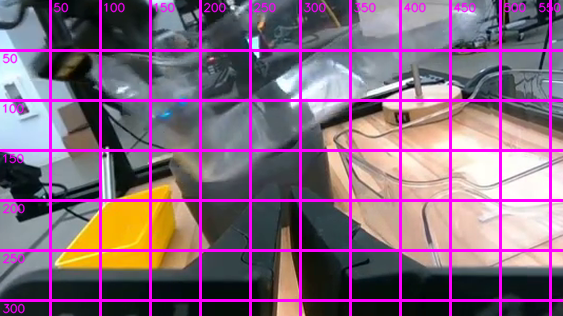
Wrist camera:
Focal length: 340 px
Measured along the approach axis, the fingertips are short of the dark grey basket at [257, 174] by 28.0 cm.
